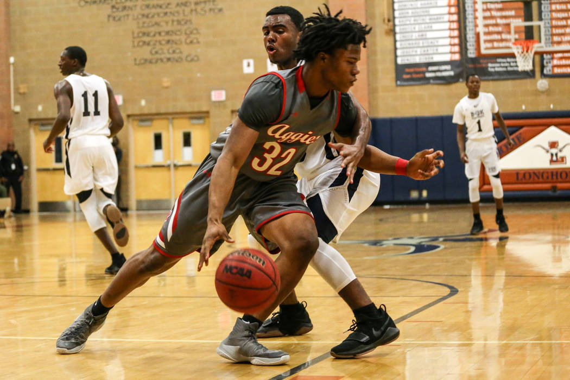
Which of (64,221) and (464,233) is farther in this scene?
(64,221)

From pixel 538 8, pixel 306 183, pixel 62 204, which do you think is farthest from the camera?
pixel 62 204

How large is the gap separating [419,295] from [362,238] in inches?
177

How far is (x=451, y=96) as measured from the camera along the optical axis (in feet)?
52.3

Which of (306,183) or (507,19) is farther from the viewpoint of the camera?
(507,19)

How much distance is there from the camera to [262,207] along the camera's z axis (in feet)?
10.8

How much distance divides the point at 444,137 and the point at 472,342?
41.9 feet

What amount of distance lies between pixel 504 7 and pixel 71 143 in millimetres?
11074

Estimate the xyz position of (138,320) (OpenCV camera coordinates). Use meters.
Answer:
(-0.86, 0.77, 4.36)

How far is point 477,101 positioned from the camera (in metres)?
10.0

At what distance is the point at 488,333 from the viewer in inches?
143

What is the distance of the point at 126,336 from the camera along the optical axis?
388cm

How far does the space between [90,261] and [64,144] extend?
4.63ft

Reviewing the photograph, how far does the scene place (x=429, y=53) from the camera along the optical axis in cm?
1583

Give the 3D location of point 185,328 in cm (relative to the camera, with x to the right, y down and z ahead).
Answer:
(-55, 76, 408)

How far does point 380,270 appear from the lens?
20.6 feet

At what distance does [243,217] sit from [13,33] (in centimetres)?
1670

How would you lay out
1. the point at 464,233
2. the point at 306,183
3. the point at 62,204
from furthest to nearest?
the point at 62,204, the point at 464,233, the point at 306,183

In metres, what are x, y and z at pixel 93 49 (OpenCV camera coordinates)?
(-4.59, -3.36, 17.67)

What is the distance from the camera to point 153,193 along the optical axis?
17734 millimetres

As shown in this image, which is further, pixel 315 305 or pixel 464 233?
pixel 464 233

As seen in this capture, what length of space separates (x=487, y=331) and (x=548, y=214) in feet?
30.0

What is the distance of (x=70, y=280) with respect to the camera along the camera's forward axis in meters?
6.23
